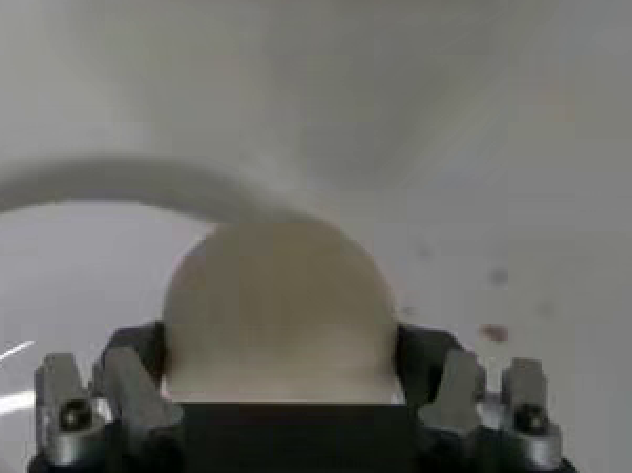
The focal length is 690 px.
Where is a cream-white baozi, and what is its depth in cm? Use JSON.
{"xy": [276, 310], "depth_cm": 22.2}
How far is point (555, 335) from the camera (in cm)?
37.3
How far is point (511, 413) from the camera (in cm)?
15.7
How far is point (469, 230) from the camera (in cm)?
37.3
